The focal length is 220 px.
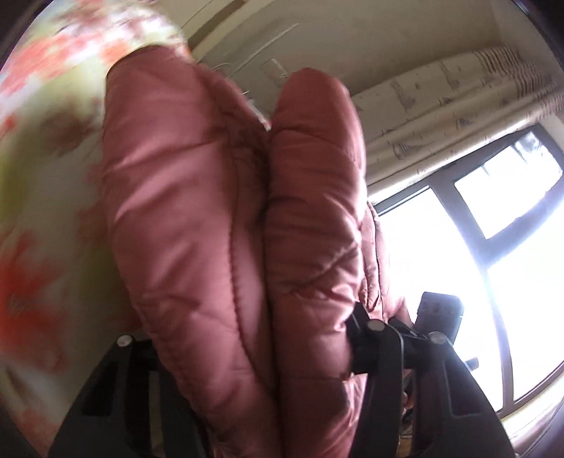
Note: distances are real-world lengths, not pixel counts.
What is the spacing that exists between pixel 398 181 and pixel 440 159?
0.733 ft

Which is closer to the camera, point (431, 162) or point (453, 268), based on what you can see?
point (431, 162)

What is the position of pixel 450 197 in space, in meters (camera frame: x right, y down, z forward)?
(0.957, -0.199, 0.957)

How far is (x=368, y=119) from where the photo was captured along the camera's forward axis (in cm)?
92.3

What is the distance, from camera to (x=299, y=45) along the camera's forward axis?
811mm

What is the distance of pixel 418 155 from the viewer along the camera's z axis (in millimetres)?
705

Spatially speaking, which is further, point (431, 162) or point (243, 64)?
point (243, 64)

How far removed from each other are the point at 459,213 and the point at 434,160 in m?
0.459

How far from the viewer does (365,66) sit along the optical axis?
919 mm

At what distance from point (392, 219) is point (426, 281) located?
0.417 m

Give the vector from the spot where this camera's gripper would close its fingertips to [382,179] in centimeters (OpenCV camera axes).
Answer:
(40.0, -24.4, 65.2)

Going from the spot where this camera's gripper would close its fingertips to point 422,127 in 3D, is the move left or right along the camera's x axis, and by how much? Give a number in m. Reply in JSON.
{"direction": "right", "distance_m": 0.642}

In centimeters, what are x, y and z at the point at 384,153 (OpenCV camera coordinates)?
(45.6, -35.2, 84.8)

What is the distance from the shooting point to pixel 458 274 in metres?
0.853

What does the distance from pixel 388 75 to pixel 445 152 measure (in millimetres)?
687

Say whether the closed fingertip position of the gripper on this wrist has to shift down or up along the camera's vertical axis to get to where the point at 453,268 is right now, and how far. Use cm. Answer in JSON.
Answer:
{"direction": "down", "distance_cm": 15.3}

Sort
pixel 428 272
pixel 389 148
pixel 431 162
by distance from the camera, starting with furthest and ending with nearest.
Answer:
pixel 428 272
pixel 389 148
pixel 431 162

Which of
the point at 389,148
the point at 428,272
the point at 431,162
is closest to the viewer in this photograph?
the point at 431,162

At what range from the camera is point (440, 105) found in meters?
0.727

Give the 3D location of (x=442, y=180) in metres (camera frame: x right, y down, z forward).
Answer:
(0.944, -0.306, 1.004)

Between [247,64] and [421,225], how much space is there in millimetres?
1289

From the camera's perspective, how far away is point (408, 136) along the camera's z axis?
0.798 metres

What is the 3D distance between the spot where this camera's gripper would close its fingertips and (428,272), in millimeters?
1187

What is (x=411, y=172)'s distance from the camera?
0.727m

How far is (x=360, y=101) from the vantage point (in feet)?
3.010

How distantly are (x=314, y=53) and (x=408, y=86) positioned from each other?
0.532 meters

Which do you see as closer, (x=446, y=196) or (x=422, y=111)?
(x=422, y=111)
